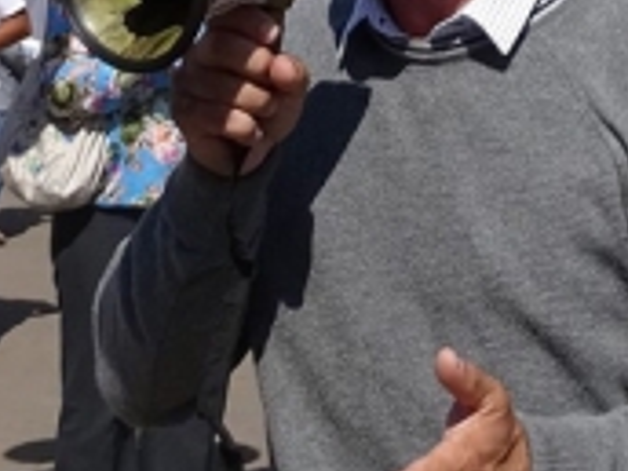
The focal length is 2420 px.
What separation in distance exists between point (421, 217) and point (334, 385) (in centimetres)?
21

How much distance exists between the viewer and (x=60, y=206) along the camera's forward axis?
635cm

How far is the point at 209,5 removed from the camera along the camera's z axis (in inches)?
82.6

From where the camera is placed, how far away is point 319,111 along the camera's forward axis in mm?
2557

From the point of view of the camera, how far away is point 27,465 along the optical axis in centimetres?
850

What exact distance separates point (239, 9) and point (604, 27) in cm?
45

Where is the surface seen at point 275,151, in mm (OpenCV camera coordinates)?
(-39, -87, 2522)

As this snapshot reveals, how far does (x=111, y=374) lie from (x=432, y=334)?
40cm

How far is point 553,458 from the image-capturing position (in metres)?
2.10

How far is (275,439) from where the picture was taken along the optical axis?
260 centimetres

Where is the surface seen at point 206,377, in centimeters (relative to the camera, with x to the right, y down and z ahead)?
(-11, 15, 256)

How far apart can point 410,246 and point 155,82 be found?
4027mm

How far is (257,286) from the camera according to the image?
102 inches

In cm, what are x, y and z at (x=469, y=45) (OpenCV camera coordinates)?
(16, -20, 250)

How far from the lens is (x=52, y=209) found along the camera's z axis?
6.37 metres

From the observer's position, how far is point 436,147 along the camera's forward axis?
247 centimetres

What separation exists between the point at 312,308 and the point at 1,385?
7453 mm

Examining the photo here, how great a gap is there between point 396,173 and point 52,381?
24.8 ft
